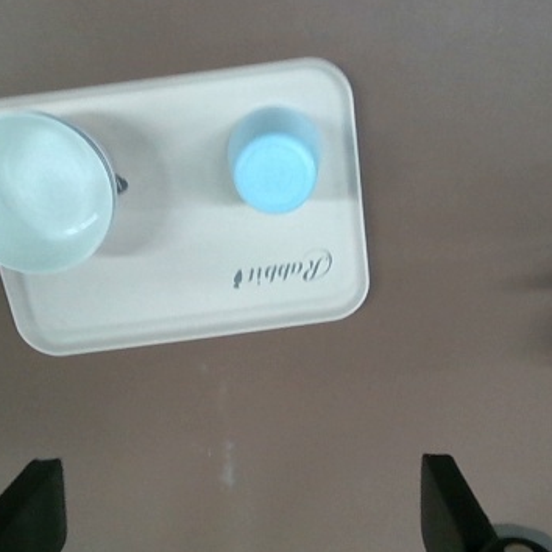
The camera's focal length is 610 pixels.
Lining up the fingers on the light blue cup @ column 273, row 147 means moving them 0.003 metres right and 0.102 metres up.
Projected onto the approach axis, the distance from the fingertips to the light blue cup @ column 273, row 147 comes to 0.245 metres.
